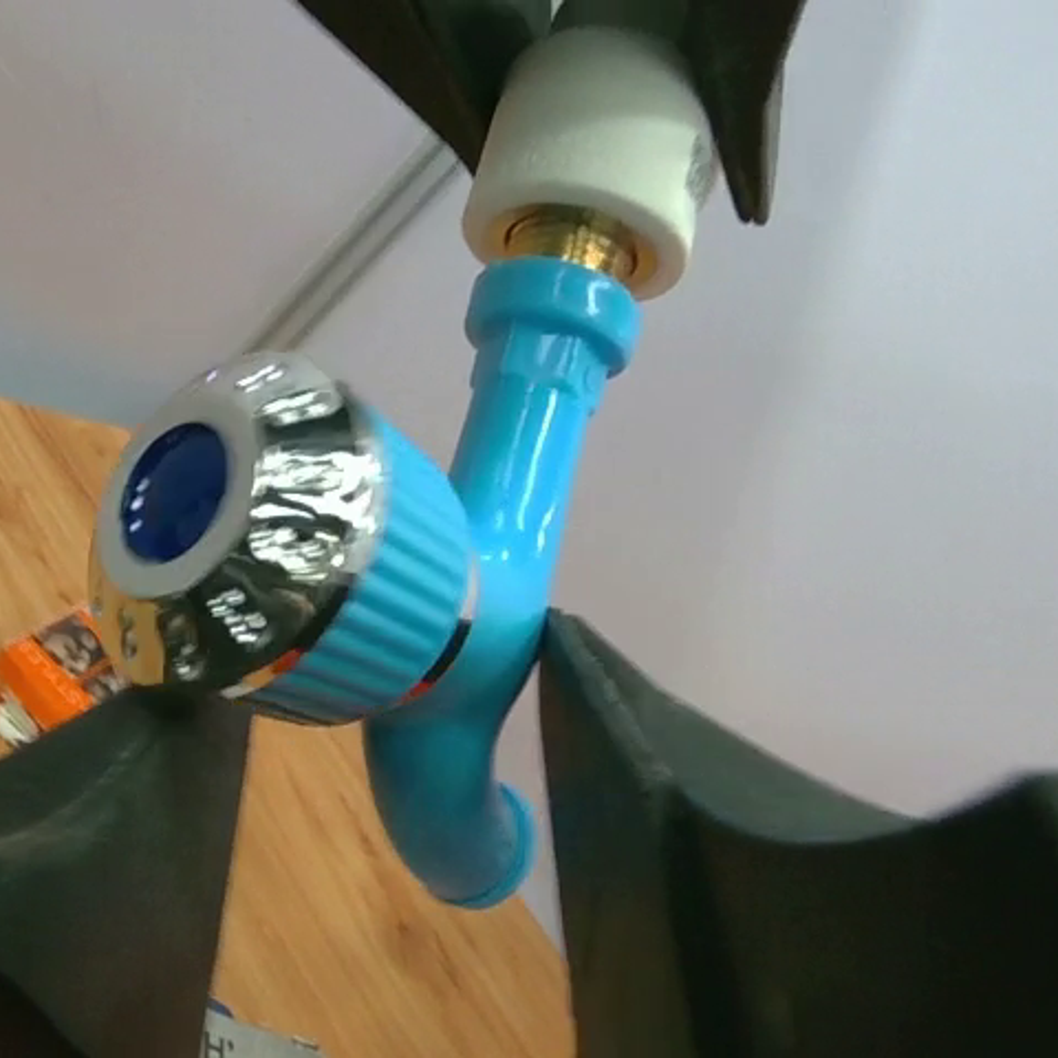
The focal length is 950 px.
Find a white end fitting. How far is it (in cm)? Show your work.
Position in the image: (598, 142)
Opposite edges: (489, 128), (713, 187)
Apparent span = sqrt((713 - 489)**2 + (187 - 128)**2) = 232 px
Actual span ~ 3.6 cm
Depth = focal length * actual span / apparent span = 950 * 3.6 / 232 = 14.7 cm
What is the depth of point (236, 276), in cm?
75.8
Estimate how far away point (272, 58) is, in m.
0.62
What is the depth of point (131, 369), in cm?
76.3
